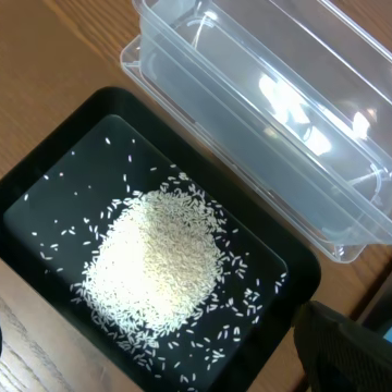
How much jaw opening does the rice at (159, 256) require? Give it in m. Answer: 0.115 meters.
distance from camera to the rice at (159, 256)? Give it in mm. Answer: 341 millimeters.
